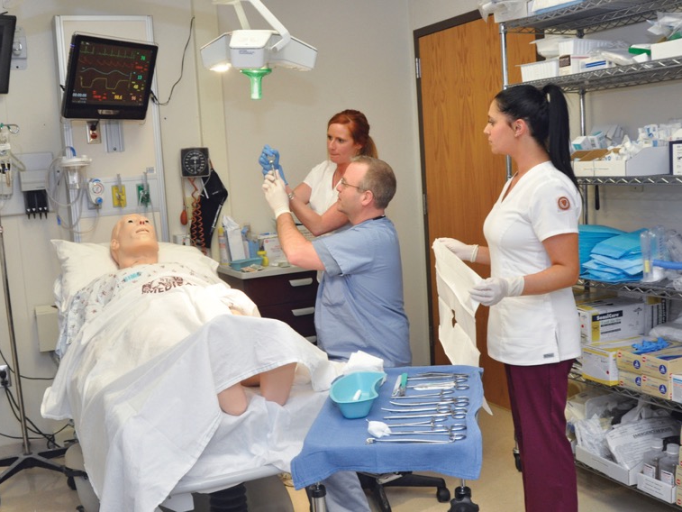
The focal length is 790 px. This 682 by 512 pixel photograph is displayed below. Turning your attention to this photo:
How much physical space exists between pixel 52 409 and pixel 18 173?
1393 millimetres

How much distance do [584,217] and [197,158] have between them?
1.79 metres

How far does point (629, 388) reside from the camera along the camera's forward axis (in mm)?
2776

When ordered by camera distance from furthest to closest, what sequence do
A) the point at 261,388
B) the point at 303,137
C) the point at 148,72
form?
the point at 303,137
the point at 148,72
the point at 261,388

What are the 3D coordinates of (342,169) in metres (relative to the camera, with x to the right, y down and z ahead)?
(0.01, -0.37, 3.40)

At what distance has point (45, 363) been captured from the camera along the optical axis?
374 cm

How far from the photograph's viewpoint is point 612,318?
2936 millimetres

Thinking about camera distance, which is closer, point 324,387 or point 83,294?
point 324,387

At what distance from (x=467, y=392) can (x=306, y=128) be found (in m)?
2.51

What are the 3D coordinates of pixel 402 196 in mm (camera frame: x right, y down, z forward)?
(342, -334, 4436)

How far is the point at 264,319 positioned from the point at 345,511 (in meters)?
0.74

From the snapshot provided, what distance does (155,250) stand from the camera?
3284 mm

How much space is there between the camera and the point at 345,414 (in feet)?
5.97

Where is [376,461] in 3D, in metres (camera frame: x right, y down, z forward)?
(0.07, 0.42, 1.64)

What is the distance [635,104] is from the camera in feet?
9.91

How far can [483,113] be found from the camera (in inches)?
152

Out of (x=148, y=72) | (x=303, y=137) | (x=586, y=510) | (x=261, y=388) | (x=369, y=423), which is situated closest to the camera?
(x=369, y=423)

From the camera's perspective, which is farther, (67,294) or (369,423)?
(67,294)

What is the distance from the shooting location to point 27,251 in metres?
3.66

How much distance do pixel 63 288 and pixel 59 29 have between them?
120cm

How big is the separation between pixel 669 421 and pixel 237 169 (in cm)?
231

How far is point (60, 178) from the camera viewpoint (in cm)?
365
